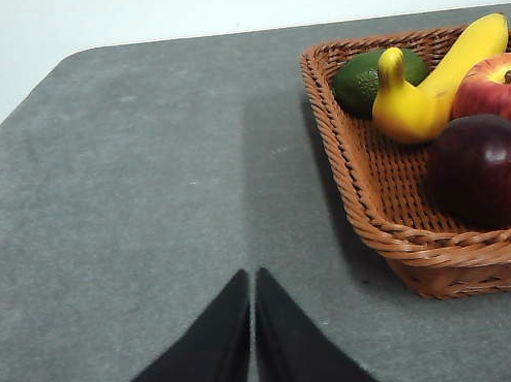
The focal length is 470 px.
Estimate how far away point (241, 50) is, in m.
0.65
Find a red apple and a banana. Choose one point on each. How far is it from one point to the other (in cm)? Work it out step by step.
Red apple: at (485, 159), depth ≈ 25.7 cm
Banana: at (409, 113), depth ≈ 32.3 cm
Difference in the image plane ≈ 3.9 cm
Depth difference = 32.3 - 25.7 = 6.6 cm
Distance = √(difference in the image plane² + depth difference²) = √(3.9² + 6.6²) = 7.7 cm
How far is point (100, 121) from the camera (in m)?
0.49
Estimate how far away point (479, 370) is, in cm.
22.1
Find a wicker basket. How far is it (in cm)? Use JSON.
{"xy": [444, 257], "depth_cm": 20.5}
